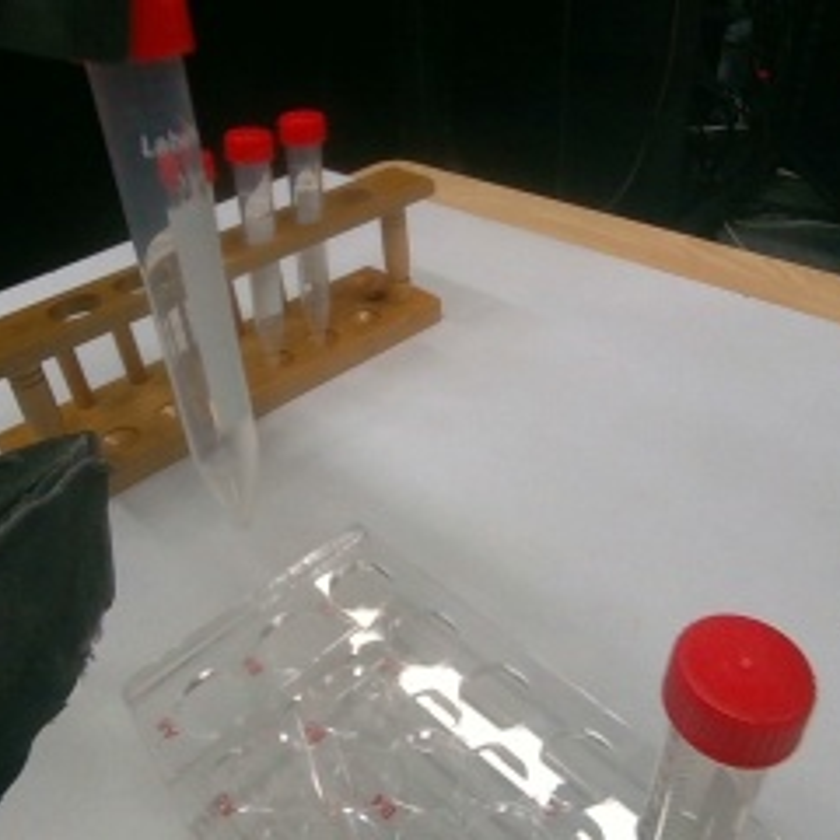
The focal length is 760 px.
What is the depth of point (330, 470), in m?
0.353
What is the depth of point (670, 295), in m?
0.455
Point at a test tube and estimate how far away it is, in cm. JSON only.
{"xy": [302, 124], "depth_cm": 34.7}
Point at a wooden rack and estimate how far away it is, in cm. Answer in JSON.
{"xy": [383, 309], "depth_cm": 44.1}
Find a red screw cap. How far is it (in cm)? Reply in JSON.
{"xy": [740, 677], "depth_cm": 11.4}
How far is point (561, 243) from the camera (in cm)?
52.3
